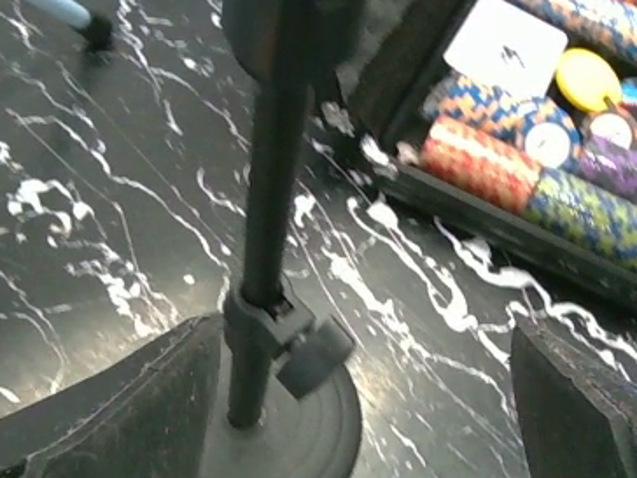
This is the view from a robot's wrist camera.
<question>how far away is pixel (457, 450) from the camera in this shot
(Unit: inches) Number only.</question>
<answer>13.5</answer>
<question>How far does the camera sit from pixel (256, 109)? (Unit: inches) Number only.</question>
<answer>5.8</answer>
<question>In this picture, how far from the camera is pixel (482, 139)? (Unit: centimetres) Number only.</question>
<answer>39.8</answer>
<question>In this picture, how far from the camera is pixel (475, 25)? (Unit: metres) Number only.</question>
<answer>0.480</answer>
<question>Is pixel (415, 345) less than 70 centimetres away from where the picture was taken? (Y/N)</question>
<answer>Y</answer>
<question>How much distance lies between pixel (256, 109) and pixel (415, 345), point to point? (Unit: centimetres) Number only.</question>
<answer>25.0</answer>
